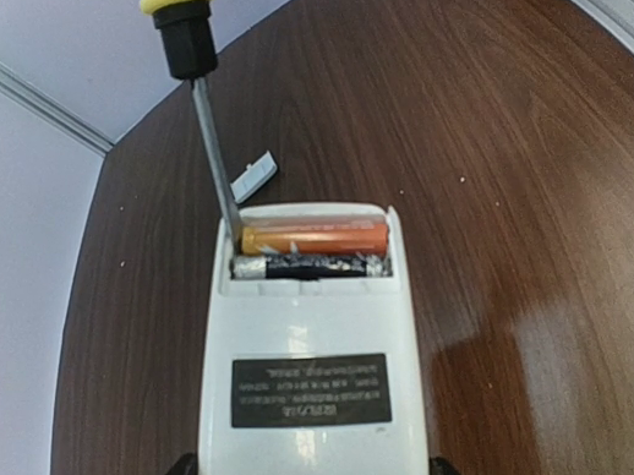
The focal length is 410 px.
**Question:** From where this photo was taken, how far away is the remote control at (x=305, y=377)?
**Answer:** Roughly 0.091 m.

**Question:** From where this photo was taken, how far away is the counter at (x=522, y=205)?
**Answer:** Roughly 0.217 m.

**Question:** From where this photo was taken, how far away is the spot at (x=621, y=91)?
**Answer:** Roughly 0.205 m.

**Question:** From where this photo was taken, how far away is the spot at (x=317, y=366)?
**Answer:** Roughly 0.093 m.

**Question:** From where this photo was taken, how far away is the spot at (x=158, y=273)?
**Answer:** Roughly 0.403 m.

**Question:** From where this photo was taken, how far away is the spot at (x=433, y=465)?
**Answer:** Roughly 0.081 m.

